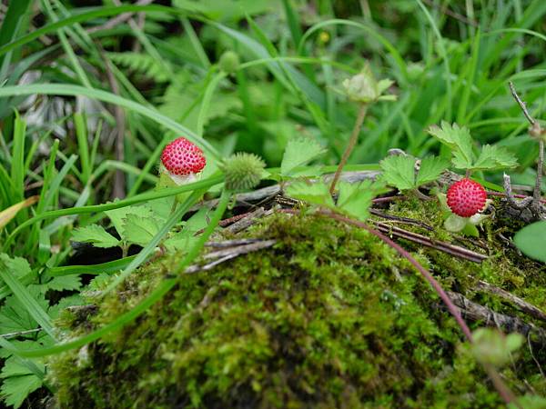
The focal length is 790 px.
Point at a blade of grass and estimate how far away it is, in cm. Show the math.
Location: (142, 304)
Edge pixels: (24, 356), (229, 198)
Size in pixels = √((229 - 24)² + (356 - 198)²) = 259 px
Actual size ≈ 5.9 cm
Depth = focal length · actual size / size in pixels = 790 · 5.9 / 259 = 18.0 cm
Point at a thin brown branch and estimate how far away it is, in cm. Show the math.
Location: (430, 243)
Edge pixels: (374, 224), (486, 259)
Size in pixels = √((486 - 374)² + (259 - 224)²) = 117 px
Actual size ≈ 3.1 cm
Depth = focal length · actual size / size in pixels = 790 · 3.1 / 117 = 20.9 cm
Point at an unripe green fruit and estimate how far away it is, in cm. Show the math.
Location: (243, 171)
Edge pixels: (226, 184), (260, 158)
Size in pixels = √((260 - 226)² + (184 - 158)²) = 43 px
Actual size ≈ 1.1 cm
Depth = focal length · actual size / size in pixels = 790 · 1.1 / 43 = 20.2 cm
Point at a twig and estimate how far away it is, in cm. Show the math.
Location: (540, 164)
Edge pixels: (511, 83), (540, 217)
Size in pixels = √((540 - 511)² + (217 - 83)²) = 137 px
Actual size ≈ 3.6 cm
Depth = focal length · actual size / size in pixels = 790 · 3.6 / 137 = 20.8 cm
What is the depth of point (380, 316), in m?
0.187
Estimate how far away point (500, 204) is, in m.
0.238
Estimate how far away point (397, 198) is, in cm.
24.1
